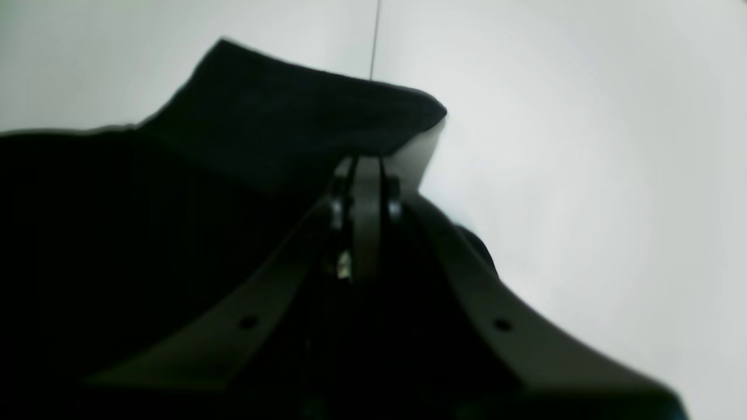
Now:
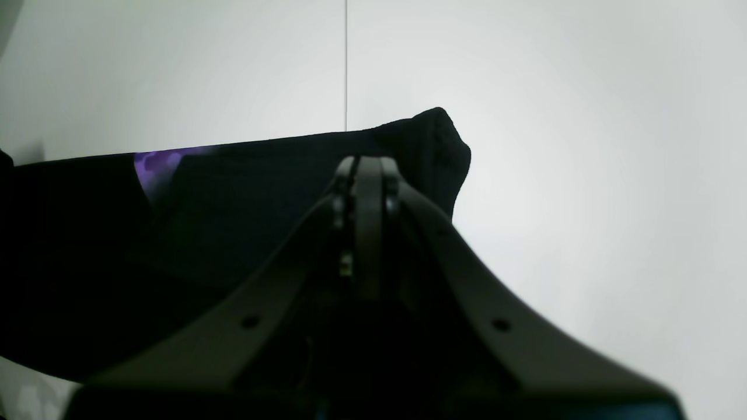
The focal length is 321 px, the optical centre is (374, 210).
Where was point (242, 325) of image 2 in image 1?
on the gripper
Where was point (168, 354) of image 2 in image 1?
on the gripper
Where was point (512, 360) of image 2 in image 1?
on the gripper
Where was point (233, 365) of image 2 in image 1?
on the gripper
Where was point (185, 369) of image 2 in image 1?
on the gripper
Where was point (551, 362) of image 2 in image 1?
on the gripper
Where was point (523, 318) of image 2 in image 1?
on the gripper
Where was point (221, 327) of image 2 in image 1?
on the gripper
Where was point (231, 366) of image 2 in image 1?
on the gripper
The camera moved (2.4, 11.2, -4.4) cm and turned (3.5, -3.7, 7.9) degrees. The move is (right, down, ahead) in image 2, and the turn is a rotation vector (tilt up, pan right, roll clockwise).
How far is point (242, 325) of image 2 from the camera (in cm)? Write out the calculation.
Match in image 1: it moves with the camera, so can't triangulate
Depth ≈ 5.8 cm
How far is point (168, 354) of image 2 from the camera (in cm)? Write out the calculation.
Match in image 1: it moves with the camera, so can't triangulate
Depth ≈ 5.1 cm
